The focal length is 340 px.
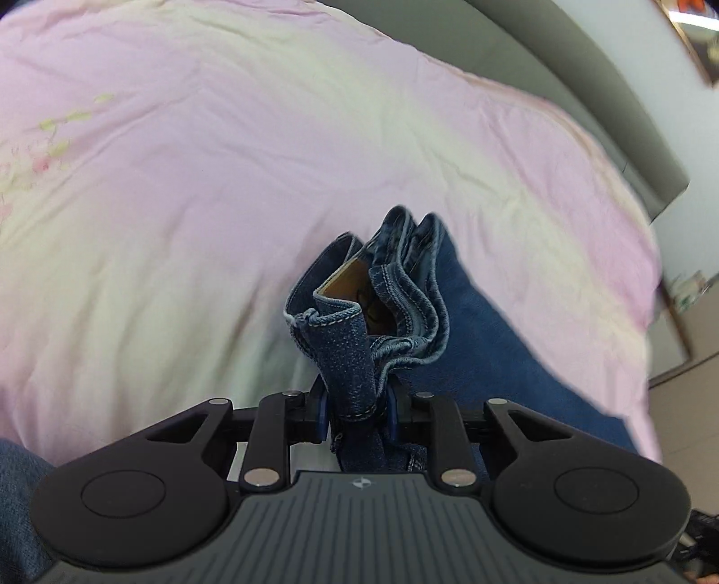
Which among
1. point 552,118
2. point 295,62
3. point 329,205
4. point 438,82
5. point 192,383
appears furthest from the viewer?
point 552,118

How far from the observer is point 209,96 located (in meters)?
0.273

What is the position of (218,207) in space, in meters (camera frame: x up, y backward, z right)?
(0.071, -0.234, -0.109)

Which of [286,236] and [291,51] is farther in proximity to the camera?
[291,51]

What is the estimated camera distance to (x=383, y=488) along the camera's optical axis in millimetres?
58

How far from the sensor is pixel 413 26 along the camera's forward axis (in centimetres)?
71.8

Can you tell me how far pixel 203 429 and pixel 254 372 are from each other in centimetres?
12.4

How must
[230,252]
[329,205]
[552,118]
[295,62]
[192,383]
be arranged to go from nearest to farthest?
[192,383] < [230,252] < [329,205] < [295,62] < [552,118]

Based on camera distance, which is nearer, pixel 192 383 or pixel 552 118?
pixel 192 383

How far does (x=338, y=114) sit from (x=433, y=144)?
0.532ft

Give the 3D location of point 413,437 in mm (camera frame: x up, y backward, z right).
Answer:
(-43, -97, 16)

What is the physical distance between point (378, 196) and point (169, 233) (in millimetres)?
213

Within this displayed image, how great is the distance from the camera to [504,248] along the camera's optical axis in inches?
16.89

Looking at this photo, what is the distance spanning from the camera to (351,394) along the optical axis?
11.2cm

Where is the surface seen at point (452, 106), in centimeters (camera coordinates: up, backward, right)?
(39.3, -58.2, 18.7)

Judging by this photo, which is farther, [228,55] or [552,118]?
[552,118]

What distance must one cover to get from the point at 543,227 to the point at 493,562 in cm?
61.0

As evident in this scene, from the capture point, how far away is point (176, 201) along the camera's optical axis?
0.215 m

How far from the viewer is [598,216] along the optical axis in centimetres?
69.9

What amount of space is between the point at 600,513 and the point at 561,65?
120.3 centimetres

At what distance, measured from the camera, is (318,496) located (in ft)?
0.182

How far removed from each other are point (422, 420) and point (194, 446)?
64 millimetres

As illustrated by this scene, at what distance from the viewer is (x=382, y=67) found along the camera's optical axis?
502mm
